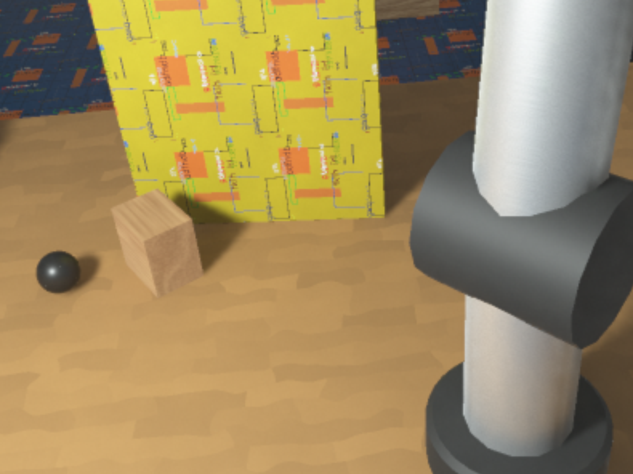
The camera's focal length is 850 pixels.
Compute the depth of the block at x=157, y=242 in camera coordinates. Report lengths in cm. Reply in plain English.
Answer:
Depth: 62.9 centimeters.
How far does the spot at x=593, y=159 lie from the point of view of this shot (cm)? Reply in plain English.
Answer:
That's 36.0 centimeters.
Would you say the spot at x=616, y=268 is behind the spot at x=279, y=144, depth-wise, from the camera's view? Answer yes or no.
Answer:
No.
